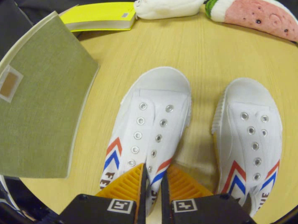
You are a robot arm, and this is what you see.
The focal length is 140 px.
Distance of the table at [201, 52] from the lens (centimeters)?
About 21.4 cm.
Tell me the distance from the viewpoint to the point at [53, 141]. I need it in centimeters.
About 16.0 cm.
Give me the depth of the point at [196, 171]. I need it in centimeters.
About 14.9 cm.
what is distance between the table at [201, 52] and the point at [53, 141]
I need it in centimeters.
About 30.6 cm.
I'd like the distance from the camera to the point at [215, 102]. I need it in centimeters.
About 17.9 cm.
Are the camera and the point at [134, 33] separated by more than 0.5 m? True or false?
False.
